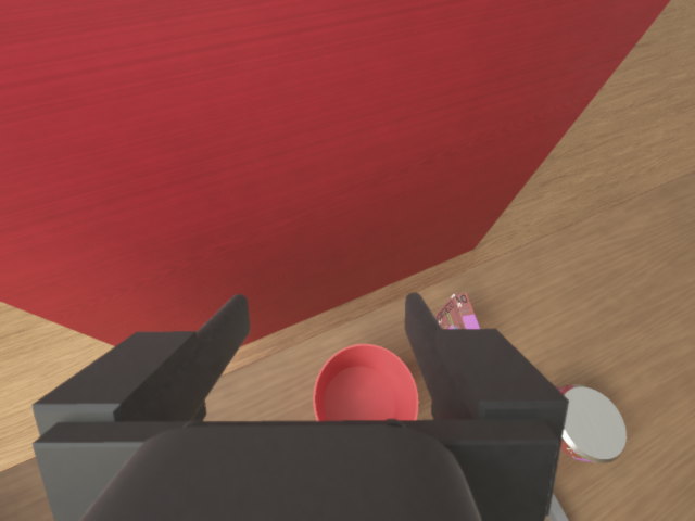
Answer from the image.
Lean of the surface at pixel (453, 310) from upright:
1°
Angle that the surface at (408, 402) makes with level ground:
87°
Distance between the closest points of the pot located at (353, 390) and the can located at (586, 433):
7 inches
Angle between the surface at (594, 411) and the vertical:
90°
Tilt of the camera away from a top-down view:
28°
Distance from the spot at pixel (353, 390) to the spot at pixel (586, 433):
11 inches
